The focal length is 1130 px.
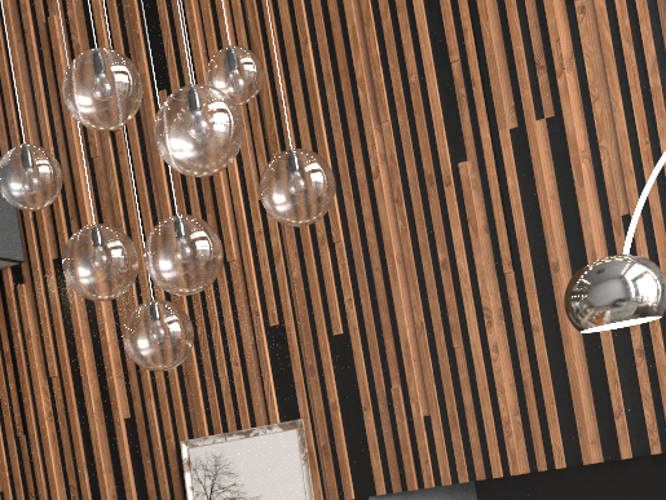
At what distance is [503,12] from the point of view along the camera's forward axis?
224 inches

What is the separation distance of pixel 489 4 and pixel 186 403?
248 centimetres

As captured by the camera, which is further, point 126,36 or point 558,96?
point 126,36

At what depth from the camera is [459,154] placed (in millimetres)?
5694

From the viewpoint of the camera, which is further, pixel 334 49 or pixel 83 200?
pixel 83 200

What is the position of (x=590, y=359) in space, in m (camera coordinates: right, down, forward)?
(1.18, 0.51, 5.36)

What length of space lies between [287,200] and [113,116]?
0.65m

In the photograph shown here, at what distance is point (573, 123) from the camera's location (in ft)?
18.0

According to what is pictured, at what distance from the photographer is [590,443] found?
17.4 ft

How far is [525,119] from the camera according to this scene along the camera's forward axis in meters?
5.57

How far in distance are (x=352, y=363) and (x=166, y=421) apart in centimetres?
111

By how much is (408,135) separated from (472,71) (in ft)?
1.35

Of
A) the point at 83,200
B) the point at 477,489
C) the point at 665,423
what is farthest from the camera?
the point at 83,200

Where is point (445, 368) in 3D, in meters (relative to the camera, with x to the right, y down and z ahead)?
(0.55, 0.58, 5.58)

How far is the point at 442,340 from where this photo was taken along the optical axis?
5598 mm

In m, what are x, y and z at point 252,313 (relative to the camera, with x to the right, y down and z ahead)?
(-0.42, 0.33, 5.95)

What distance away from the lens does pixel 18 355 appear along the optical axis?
6.45 meters

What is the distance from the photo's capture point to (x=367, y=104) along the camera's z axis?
5854 mm

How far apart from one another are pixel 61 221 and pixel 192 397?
4.21 feet

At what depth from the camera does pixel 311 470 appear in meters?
5.75

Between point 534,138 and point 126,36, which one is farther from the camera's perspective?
point 126,36

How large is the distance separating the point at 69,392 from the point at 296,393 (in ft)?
4.57

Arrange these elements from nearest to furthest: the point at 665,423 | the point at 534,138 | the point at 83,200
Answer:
the point at 665,423 → the point at 534,138 → the point at 83,200
